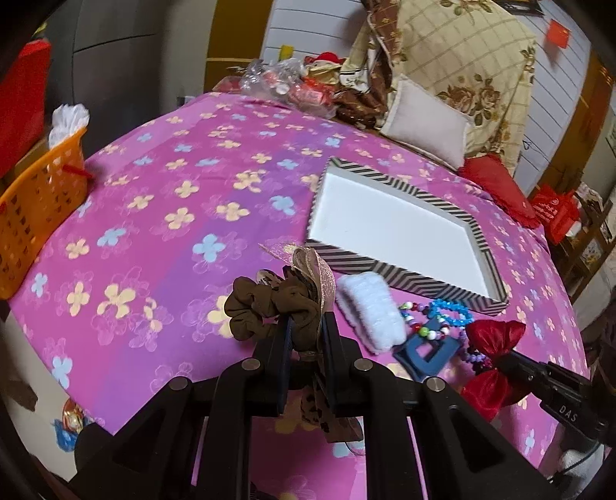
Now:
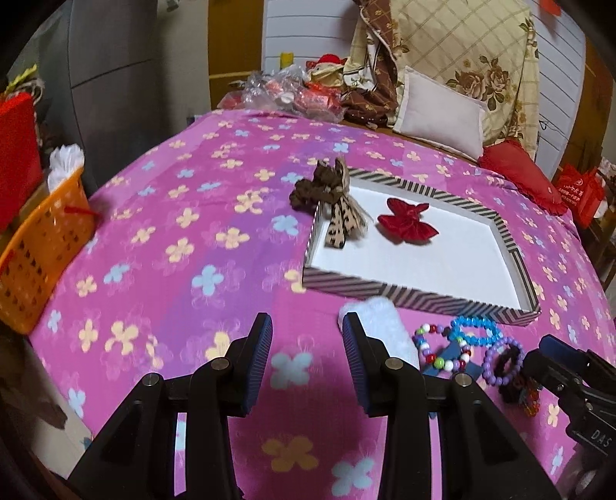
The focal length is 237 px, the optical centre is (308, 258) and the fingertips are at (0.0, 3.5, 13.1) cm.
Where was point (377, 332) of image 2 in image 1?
[371, 301]
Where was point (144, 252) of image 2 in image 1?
[141, 218]
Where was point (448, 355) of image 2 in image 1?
[430, 327]
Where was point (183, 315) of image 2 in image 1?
[184, 279]
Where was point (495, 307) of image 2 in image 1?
[469, 293]
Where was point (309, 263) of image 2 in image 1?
[310, 236]
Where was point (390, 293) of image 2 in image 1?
[380, 269]
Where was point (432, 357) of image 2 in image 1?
[417, 327]
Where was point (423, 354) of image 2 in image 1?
[409, 324]
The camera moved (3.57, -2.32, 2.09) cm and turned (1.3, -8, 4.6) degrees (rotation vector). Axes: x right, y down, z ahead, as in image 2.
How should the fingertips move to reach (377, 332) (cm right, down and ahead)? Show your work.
In image 1: (371, 301)
Lens distortion: small
With the camera's turn undone = (371, 301) rotated by (-1.3, 8, -4.6) degrees = (412, 302)
Shift in x = 412 - 377 = 35 px
Pixels from centre = 412 - 308 = 104 px
Depth = (focal length * move right - pixels from centre * move ahead) / shift = (237 * 3.57 - 104 * 2.09) / 35 = (846.09 - 217.36) / 35 = 628.73 / 35 = 18.0 cm
Right of the camera: about 5.6 cm
Down from the camera: about 6.0 cm
Offset = (right, down, depth) - fingertips = (5.6, 6.0, 18.0) - (0.0, 3.5, 13.1) = (5.6, 2.5, 4.9) cm
Would closing now pinch that exact spot? no
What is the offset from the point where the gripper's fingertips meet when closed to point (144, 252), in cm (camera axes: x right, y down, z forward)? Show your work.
In image 1: (141, 218)
Lens distortion: noticeable, but triangulation still works here
With the camera's turn undone = (141, 218) rotated by (-1.3, 8, -4.6) degrees = (185, 238)
Shift in x = 185 - 144 = 41 px
Pixels from centre = 185 - 308 = -123 px
Depth = (focal length * move right - pixels from centre * move ahead) / shift = (237 * 3.57 - (-123) * 2.09) / 41 = (846.09 - (-257.07)) / 41 = 1103.16 / 41 = 26.9 cm
Right of the camera: about -22.5 cm
Down from the camera: about -0.9 cm
Offset = (right, down, depth) - fingertips = (-22.5, -0.9, 26.9) - (0.0, 3.5, 13.1) = (-22.5, -4.4, 13.8) cm
Would closing now pinch that exact spot? no
